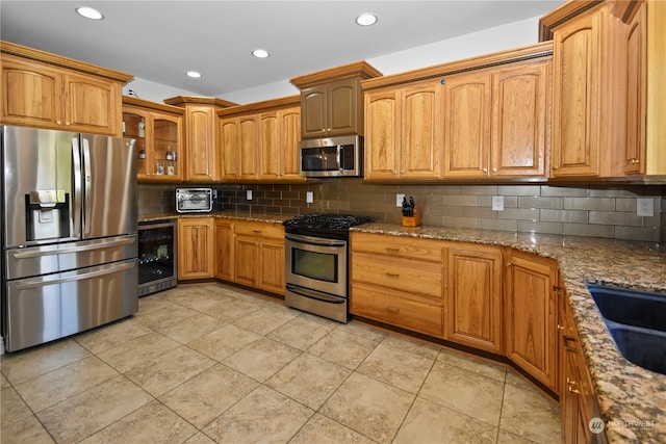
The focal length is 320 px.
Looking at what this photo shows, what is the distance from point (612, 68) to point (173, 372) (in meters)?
3.24

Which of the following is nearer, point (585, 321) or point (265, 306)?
point (585, 321)

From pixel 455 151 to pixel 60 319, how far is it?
349cm

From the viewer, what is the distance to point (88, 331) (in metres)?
2.85

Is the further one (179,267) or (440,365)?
(179,267)

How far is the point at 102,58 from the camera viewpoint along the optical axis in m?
3.47

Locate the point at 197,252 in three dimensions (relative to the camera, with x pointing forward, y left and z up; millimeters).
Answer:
(4105, 1731, -385)

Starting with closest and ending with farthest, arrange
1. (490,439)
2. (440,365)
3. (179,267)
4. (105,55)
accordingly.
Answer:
(490,439)
(440,365)
(105,55)
(179,267)

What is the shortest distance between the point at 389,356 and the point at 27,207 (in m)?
2.96

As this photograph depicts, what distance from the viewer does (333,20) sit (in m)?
2.69

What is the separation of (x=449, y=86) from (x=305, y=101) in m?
1.48

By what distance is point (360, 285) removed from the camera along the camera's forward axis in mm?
2943

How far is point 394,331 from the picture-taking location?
2811 mm

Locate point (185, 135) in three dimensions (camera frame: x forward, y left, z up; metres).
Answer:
(4.12, 1.88, 1.11)

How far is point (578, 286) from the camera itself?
1257 mm

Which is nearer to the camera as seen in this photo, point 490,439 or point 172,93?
point 490,439

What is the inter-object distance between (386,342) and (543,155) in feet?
6.04

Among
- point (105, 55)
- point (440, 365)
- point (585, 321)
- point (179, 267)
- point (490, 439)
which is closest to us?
point (585, 321)

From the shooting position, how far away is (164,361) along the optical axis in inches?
92.8

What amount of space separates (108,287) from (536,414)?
339 cm

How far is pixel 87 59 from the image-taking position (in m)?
3.49

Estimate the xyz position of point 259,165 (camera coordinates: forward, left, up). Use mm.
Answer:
(3938, 897, 687)

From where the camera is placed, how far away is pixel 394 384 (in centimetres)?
210
